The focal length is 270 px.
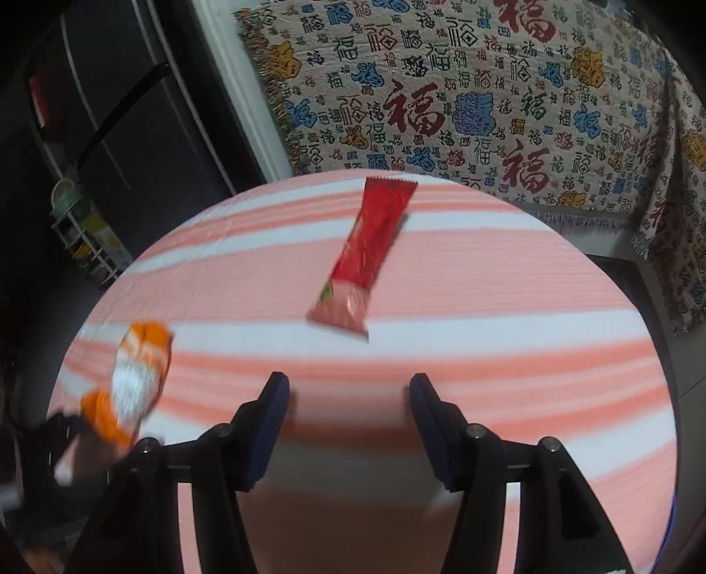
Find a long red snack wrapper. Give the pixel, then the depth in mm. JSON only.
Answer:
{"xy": [369, 252], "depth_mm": 169}

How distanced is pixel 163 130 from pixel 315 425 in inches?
30.96

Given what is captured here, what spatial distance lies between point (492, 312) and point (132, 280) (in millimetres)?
410

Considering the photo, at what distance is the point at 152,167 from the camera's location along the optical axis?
58.6 centimetres

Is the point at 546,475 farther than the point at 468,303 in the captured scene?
No

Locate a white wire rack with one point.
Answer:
(88, 239)

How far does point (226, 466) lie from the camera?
0.064 meters

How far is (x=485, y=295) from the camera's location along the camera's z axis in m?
0.157

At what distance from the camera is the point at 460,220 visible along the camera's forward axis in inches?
8.17

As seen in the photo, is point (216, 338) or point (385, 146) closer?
point (216, 338)

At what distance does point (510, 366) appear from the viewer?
0.412 ft

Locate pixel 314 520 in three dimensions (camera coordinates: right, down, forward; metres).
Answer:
(-0.016, 0.102, 0.098)

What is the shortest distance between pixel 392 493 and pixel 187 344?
178mm

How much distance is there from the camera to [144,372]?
0.498 feet

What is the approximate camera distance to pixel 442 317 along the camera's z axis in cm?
15.5

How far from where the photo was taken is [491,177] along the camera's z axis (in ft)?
1.612

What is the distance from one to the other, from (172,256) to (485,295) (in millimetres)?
335

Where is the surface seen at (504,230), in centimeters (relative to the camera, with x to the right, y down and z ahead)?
(12.8, -6.1, 18.9)

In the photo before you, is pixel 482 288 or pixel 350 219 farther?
pixel 350 219
